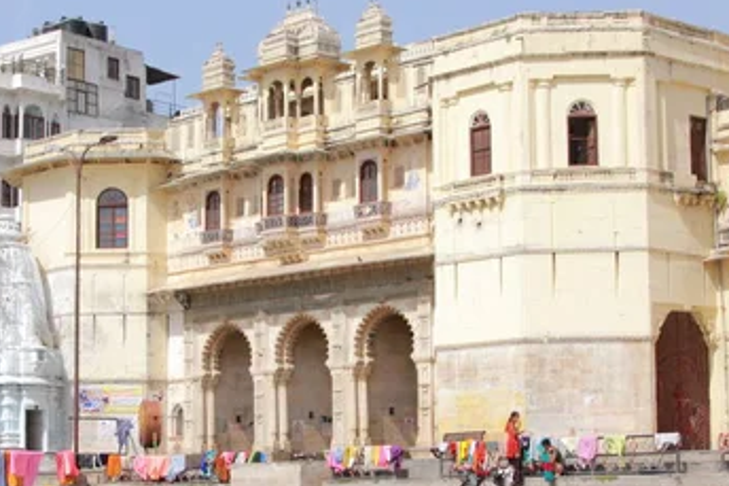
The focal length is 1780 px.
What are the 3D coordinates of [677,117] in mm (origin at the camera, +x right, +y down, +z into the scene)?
(7289, -2915, 41755)

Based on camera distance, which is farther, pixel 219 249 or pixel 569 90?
pixel 219 249

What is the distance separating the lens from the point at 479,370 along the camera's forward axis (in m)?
41.1

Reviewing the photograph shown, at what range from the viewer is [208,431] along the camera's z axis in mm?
50531

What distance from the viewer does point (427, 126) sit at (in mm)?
45432

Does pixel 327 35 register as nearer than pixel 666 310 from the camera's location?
No

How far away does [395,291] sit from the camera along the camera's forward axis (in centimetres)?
4597

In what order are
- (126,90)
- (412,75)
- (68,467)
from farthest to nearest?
(126,90) → (412,75) → (68,467)

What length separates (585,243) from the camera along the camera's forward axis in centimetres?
4058

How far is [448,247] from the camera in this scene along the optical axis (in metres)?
42.6

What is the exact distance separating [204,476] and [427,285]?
764cm

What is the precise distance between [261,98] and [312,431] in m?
9.45

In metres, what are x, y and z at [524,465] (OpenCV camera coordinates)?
(2.91, 4.05, 32.42)

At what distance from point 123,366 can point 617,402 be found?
56.3 feet

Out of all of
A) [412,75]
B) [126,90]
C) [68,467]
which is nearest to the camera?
[68,467]

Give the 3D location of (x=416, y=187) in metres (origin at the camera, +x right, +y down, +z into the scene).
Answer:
(1.34, -1.42, 46.03)

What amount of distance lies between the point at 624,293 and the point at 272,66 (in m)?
13.5

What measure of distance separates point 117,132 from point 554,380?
17.9 m

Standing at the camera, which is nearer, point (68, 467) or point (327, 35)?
point (68, 467)

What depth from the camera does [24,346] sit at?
51220 mm

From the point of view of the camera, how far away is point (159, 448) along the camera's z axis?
168ft

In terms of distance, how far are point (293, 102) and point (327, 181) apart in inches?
97.1

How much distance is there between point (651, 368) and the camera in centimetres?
4005
